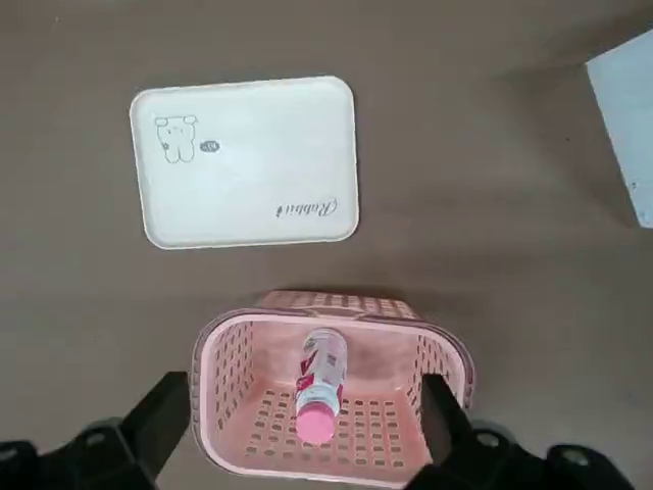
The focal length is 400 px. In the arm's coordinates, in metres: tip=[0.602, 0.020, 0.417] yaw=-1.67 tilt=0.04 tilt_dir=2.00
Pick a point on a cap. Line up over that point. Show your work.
Cap: at (316, 419)
Going straight down, the gripper lands at: (337, 243)
Error right in the image ≈ -0.014 m
Error up in the image ≈ -0.150 m
Image right, in the arm's axes = (cos(yaw), sin(yaw)) = (cos(-1.67), sin(-1.67)) = (-0.099, -0.995)
Image up, in the arm's axes = (-sin(yaw), cos(yaw)) = (0.995, -0.099)
Move = error right × image right + error up × image up = -0.014 × (-0.099, -0.995) + (-0.150) × (0.995, -0.099) = (-0.148, 0.029) m
New position = tip + move = (0.602, 0.020) + (-0.148, 0.029) = (0.454, 0.049) m
Length of the move = √((-0.148)² + 0.029²) = 0.151 m
Lined up to begin with (within 0.02 m)? 0.151 ≥ 0.02, so no
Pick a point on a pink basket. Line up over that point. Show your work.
Pink basket: at (246, 356)
Going straight down, the gripper lands at: (337, 243)
Error right in the image ≈ -0.127 m
Error up in the image ≈ -0.158 m
Image right, in the arm's axes = (cos(yaw), sin(yaw)) = (cos(-1.67), sin(-1.67)) = (-0.099, -0.995)
Image up, in the arm's axes = (-sin(yaw), cos(yaw)) = (0.995, -0.099)
Move = error right × image right + error up × image up = -0.127 × (-0.099, -0.995) + (-0.158) × (0.995, -0.099) = (-0.145, 0.142) m
New position = tip + move = (0.602, 0.020) + (-0.145, 0.142) = (0.457, 0.162) m
Length of the move = √((-0.145)² + 0.142²) = 0.203 m
Lined up to begin with (within 0.02 m)? 0.203 ≥ 0.02, so no
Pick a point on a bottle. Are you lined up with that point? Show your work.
Bottle: at (322, 366)
Going straight down, the gripper lands at: (337, 243)
Error right in the image ≈ -0.012 m
Error up in the image ≈ -0.129 m
Image right, in the arm's axes = (cos(yaw), sin(yaw)) = (cos(-1.67), sin(-1.67)) = (-0.099, -0.995)
Image up, in the arm's axes = (-sin(yaw), cos(yaw)) = (0.995, -0.099)
Move = error right × image right + error up × image up = -0.012 × (-0.099, -0.995) + (-0.129) × (0.995, -0.099) = (-0.127, 0.025) m
New position = tip + move = (0.602, 0.020) + (-0.127, 0.025) = (0.475, 0.045) m
Length of the move = √((-0.127)² + 0.025²) = 0.129 m
Lined up (within 0.02 m)? 0.129 ≥ 0.02, so no
